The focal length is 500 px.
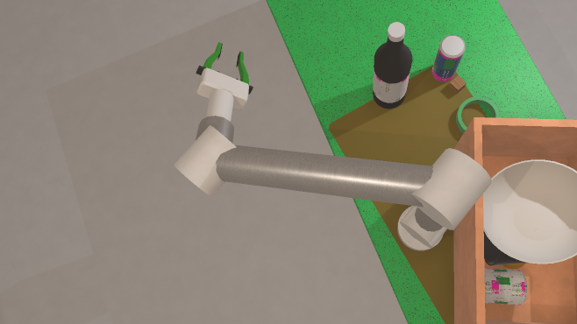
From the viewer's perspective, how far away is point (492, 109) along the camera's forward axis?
1.090 meters

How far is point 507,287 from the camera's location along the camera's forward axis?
944mm

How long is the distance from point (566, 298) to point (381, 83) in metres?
0.589

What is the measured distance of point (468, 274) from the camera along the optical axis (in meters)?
0.882

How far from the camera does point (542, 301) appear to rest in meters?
0.990

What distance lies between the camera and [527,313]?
989mm

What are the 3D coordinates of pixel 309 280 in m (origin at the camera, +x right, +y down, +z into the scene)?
(0.076, 0.418, 1.740)

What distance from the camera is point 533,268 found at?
1.008 m

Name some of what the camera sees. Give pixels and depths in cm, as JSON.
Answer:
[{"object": "can", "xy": [448, 58], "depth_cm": 101.9}, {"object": "bottle", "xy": [392, 68], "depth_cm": 95.0}, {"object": "jar", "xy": [505, 286], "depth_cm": 94.4}]

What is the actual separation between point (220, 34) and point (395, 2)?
988 mm

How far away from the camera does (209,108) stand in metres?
0.826

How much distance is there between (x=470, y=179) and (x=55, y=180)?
5.805ft

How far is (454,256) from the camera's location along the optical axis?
3.391 feet

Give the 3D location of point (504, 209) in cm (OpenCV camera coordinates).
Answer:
(40.9, 9.0, 91.2)

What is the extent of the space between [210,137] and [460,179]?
14.19 inches
